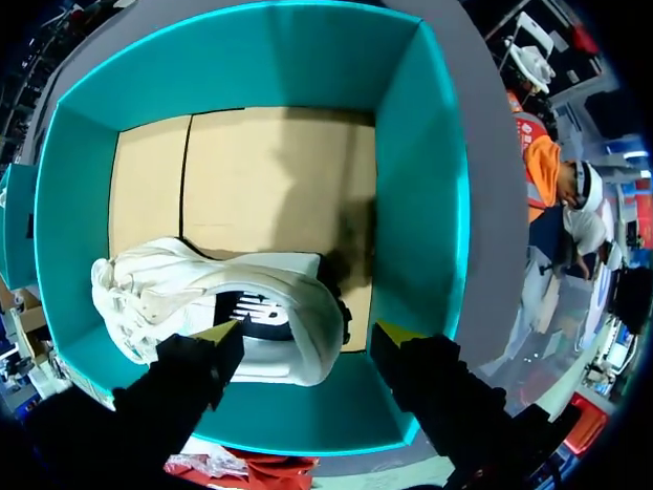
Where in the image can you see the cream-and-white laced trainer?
(221, 309)

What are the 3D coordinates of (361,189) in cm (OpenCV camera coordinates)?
(3.6, -5.7, 22.1)

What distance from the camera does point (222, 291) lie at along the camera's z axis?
0.419 feet

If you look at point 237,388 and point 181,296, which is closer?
point 181,296

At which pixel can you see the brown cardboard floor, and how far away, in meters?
[274,182], 0.214 meters

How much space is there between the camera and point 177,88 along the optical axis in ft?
0.470

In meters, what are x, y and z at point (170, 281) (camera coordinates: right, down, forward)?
(-0.112, 0.027, 0.130)

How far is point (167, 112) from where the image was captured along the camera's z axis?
18.1cm

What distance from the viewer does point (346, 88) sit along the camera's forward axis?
0.579ft

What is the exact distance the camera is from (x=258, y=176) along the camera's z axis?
21.2 cm

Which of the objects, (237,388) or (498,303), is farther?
(498,303)

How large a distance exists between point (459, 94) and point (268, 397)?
42.9 centimetres

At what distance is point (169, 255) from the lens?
0.159 meters

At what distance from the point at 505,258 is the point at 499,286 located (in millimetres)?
43

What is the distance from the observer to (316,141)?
0.703 ft

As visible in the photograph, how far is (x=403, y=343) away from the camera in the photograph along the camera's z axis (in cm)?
8.1

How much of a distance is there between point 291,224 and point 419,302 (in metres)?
0.141

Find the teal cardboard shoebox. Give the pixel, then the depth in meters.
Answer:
(419, 182), 0.131 meters

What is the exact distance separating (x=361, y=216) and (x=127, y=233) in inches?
11.63

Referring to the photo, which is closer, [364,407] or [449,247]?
[449,247]
